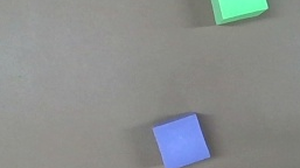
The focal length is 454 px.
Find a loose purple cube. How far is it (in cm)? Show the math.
Pixel: (179, 142)
Endpoints: (173, 119), (188, 165)
Size in pixels = √((188 − 173)² + (165 − 119)²) = 48 px
True size ≈ 6.2 cm
Depth = focal length × true size ÷ size in pixels = 454 × 6.2 ÷ 48 = 58.6 cm
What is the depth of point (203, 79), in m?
0.643
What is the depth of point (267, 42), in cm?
63.9
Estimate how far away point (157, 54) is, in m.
0.646
